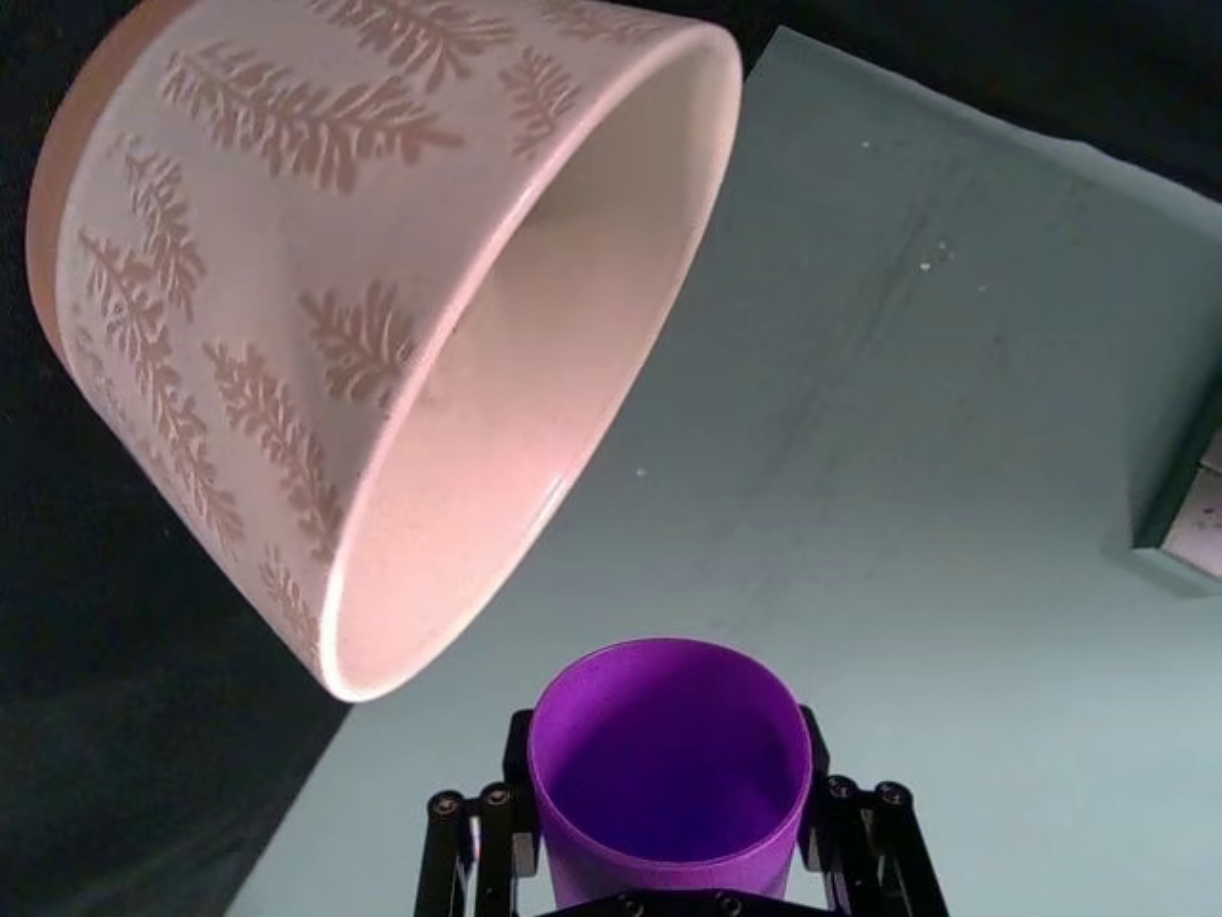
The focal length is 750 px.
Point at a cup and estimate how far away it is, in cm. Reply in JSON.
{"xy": [358, 249], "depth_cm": 8.5}
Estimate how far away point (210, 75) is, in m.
0.099
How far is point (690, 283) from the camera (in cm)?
74.4
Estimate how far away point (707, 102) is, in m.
0.140
